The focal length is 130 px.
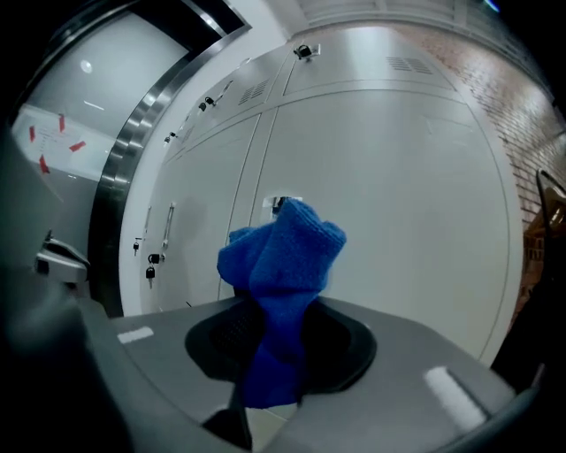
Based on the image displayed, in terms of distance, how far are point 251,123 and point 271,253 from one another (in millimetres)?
212

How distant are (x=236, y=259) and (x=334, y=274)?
0.255 feet

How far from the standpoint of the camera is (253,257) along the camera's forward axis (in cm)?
9.7

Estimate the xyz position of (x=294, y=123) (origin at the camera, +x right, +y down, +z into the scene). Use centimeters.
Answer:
(1.2, -12.7, 14.2)

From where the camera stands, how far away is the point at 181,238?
0.210 meters

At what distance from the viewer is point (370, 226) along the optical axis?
91mm

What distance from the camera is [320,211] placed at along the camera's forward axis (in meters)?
0.110

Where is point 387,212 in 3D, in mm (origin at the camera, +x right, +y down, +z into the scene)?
(78, -10, 86)

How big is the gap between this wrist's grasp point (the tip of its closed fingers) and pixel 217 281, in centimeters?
8.7

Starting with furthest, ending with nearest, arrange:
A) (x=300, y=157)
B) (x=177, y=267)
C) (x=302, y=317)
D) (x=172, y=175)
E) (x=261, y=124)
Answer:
(x=172, y=175)
(x=177, y=267)
(x=261, y=124)
(x=300, y=157)
(x=302, y=317)

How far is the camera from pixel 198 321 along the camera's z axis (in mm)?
47

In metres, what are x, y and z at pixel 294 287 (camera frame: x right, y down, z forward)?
(0.006, 0.037, 0.077)

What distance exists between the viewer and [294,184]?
4.97 inches

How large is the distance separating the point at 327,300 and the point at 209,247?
6.21 inches

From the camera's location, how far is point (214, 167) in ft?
0.653

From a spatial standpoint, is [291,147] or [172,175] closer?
[291,147]

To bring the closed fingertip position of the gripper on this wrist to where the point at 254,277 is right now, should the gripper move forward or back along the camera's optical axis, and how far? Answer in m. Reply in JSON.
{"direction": "back", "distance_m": 0.024}

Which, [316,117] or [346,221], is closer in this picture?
[346,221]

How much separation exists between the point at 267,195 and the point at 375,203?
101mm

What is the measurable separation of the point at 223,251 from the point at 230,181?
0.107 meters

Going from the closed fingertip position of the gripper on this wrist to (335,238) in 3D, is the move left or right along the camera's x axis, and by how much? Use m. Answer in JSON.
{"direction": "right", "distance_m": 0.035}

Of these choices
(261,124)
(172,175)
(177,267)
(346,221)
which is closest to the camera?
(346,221)

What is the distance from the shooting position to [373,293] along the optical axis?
81 millimetres

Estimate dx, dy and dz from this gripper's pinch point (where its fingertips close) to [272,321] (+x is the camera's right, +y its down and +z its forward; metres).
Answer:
(-0.001, 0.011, -0.029)

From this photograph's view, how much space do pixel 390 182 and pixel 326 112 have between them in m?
0.110

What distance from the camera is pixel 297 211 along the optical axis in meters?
0.075

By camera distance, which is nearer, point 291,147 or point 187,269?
point 291,147
